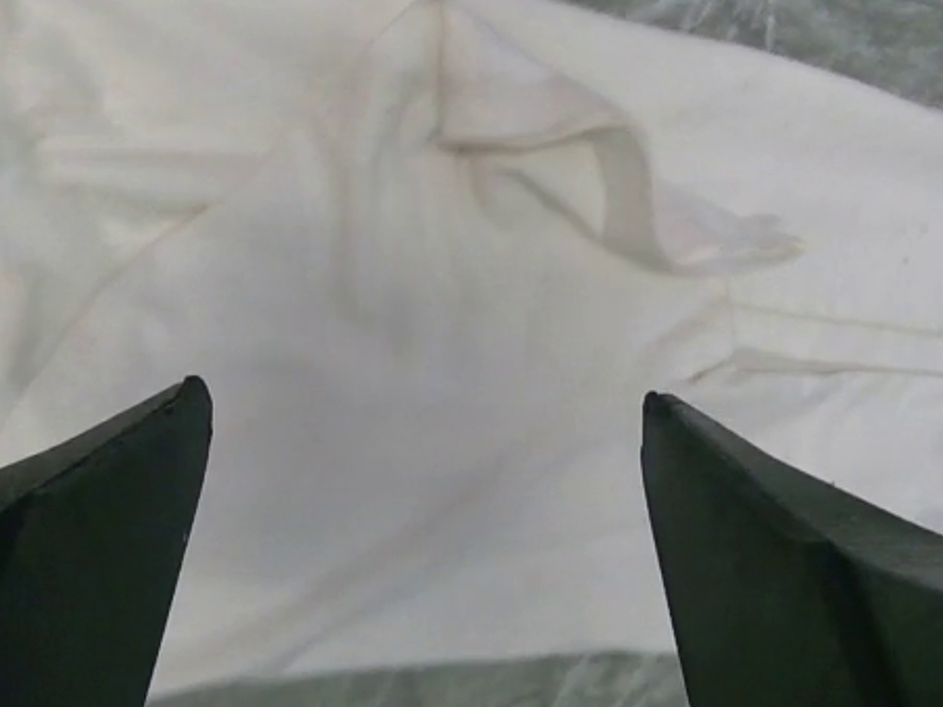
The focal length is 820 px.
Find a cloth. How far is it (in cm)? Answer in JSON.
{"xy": [170, 132], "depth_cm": 24.9}
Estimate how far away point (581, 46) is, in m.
0.297
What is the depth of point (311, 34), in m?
0.261
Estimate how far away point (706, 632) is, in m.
0.112
